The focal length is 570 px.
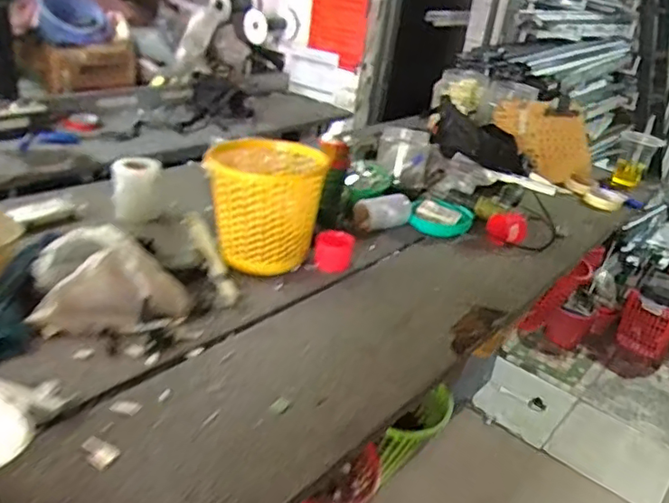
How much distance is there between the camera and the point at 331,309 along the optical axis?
0.977 m

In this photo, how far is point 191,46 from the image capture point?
8.108ft

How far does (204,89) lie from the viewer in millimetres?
2590

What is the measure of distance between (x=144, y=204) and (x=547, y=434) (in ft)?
6.829

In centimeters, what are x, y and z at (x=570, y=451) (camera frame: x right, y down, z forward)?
(101.8, 86.2, 247.3)

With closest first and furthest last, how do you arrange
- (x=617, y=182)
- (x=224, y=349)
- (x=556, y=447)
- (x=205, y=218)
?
(x=224, y=349) → (x=205, y=218) → (x=617, y=182) → (x=556, y=447)

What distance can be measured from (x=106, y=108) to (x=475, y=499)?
6.730 feet

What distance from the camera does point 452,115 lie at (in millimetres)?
1594

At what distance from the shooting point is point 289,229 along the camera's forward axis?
101.6cm

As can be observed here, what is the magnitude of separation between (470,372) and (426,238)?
118.2cm

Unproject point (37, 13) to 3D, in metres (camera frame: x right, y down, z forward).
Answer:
(-0.985, -0.790, 1.907)

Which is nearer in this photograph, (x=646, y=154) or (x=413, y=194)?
(x=413, y=194)

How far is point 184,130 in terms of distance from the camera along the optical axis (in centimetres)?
233.2

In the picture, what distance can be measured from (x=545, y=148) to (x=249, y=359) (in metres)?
1.374

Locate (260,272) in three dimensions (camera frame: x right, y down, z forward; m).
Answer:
(-0.133, 0.038, 1.036)

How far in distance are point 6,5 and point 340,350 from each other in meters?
1.591

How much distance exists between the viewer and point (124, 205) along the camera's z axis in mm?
1230

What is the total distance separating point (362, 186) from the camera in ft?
4.368

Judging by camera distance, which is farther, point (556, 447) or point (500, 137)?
point (556, 447)

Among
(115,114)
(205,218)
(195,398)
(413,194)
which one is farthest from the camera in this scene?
(115,114)

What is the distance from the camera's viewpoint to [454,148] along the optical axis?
161.0 centimetres

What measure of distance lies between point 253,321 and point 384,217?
1.516 ft
